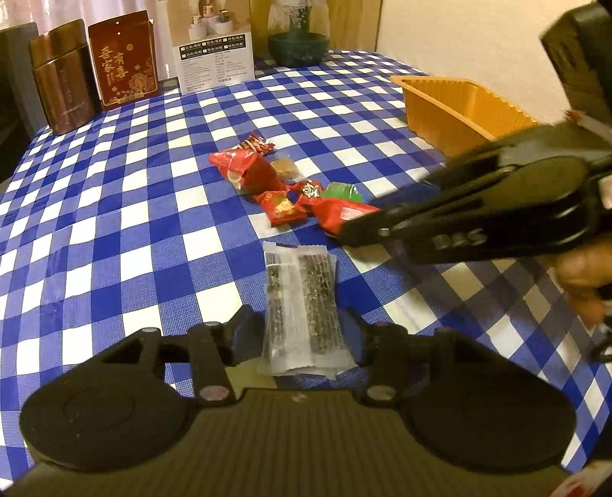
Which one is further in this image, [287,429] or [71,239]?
[71,239]

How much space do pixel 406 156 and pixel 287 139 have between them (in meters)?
0.14

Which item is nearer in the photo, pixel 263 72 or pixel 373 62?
pixel 263 72

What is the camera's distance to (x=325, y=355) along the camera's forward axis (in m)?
0.13

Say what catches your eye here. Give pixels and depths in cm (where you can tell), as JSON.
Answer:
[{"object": "orange tray", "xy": [451, 103]}, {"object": "checked tablecloth", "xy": [114, 229], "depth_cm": 21.3}, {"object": "clear seaweed packet", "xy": [302, 306]}]

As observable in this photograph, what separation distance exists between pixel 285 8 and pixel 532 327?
590 mm

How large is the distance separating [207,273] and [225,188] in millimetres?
93

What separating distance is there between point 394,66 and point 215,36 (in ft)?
1.39

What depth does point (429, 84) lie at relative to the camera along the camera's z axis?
319 mm

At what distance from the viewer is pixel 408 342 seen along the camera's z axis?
0.282 feet

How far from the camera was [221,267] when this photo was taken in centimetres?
19.4

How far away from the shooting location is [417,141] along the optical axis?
318 millimetres

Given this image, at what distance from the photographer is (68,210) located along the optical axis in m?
0.23

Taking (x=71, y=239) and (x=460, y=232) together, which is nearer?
(x=460, y=232)

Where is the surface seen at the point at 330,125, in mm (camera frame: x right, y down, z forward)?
(42, -144, 331)

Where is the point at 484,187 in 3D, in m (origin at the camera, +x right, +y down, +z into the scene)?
(0.084, -0.024, 0.105)

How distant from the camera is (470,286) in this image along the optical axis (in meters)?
0.18

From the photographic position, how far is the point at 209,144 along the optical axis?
30.3 centimetres
